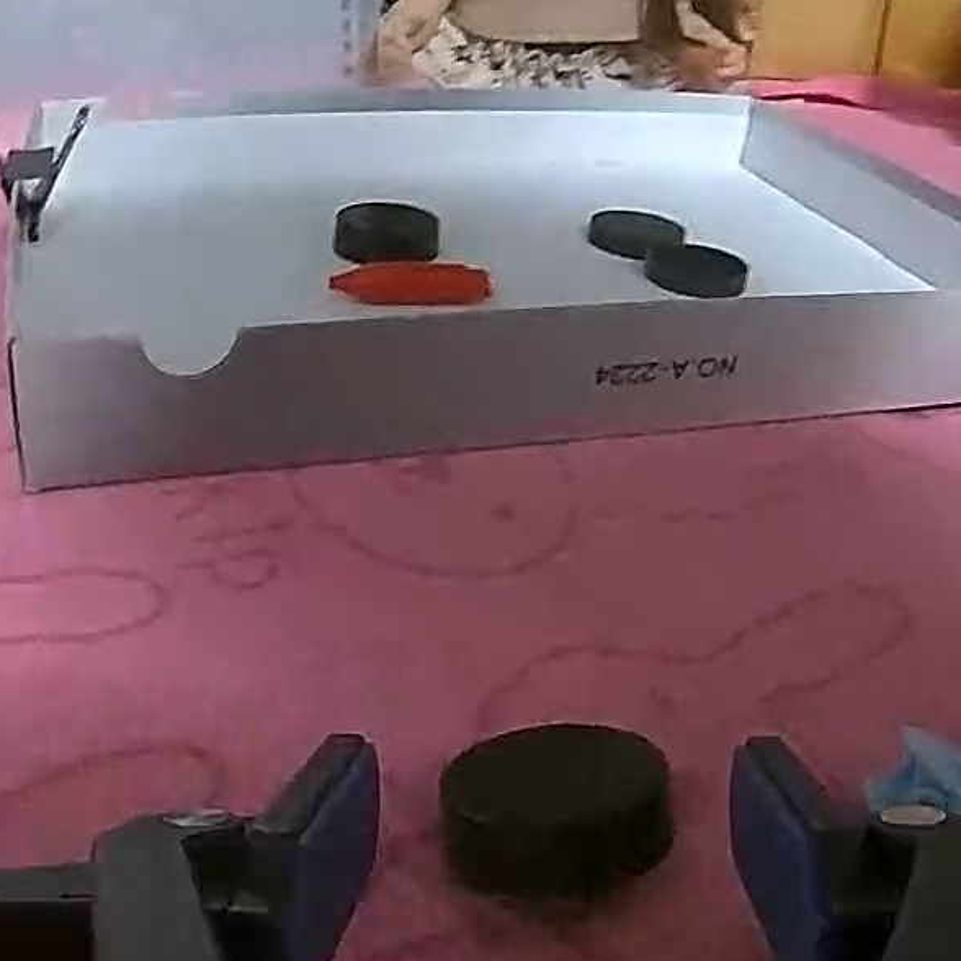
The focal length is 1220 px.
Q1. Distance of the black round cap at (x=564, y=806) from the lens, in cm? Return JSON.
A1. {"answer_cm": 16.6}

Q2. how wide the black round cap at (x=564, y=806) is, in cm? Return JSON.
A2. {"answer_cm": 3.3}

